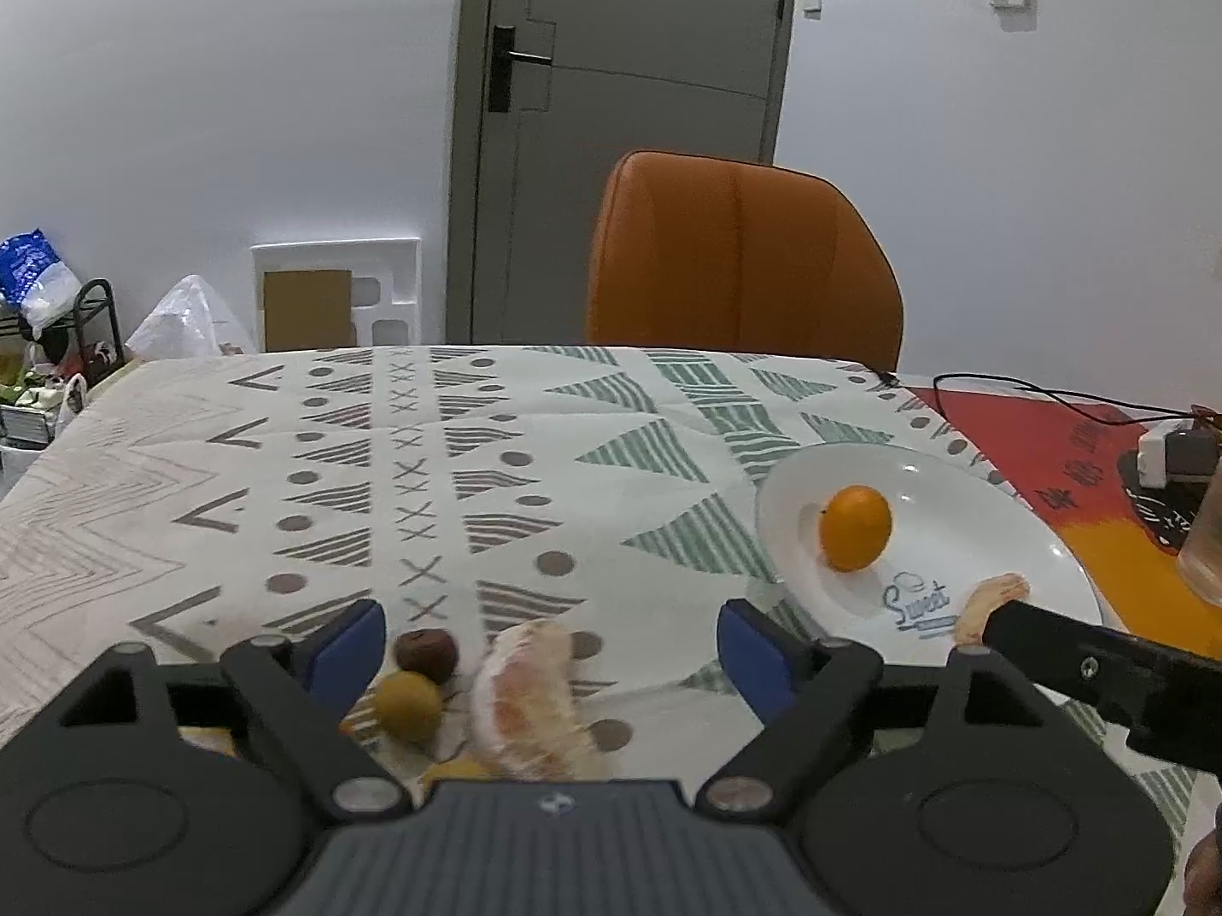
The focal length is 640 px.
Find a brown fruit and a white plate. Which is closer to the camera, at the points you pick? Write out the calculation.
Brown fruit: pixel (429, 653), depth ≈ 23.0 cm
White plate: pixel (961, 533), depth ≈ 32.3 cm
Depths: 23.0 < 32.3
Answer: brown fruit
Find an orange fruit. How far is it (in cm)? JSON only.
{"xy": [856, 518], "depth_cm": 28.9}
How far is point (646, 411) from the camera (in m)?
0.436
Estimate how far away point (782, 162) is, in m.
1.555
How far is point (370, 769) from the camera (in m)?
0.064
